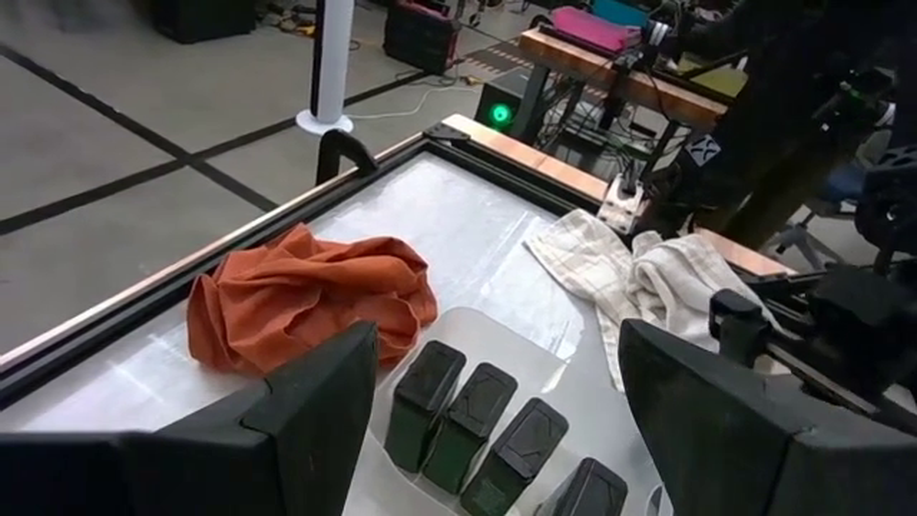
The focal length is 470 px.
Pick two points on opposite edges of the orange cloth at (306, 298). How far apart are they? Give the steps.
Physical size ≈ 21.8 cm
Opposite edges: (187, 306), (430, 290)
Size in the image = √((430 - 187)² + (306 - 290)²) = 244 px
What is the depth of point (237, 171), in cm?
203.8
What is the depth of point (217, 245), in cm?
45.0
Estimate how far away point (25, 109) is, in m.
2.017
